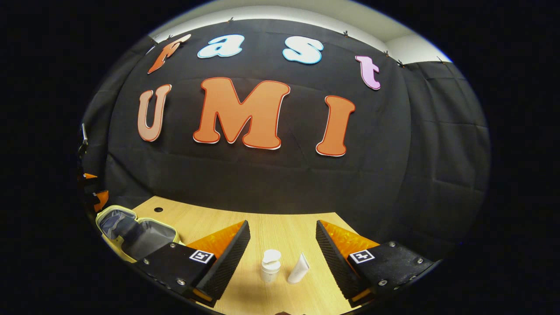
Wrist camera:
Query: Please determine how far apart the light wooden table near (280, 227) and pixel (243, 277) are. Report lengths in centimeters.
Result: 33.2 cm
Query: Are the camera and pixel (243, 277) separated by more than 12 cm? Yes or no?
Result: yes
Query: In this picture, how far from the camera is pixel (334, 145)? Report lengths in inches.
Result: 23.0 in
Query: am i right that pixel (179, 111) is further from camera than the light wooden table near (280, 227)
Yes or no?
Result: no
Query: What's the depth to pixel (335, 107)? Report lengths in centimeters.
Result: 51.6 cm
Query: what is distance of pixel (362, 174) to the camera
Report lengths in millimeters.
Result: 663 mm
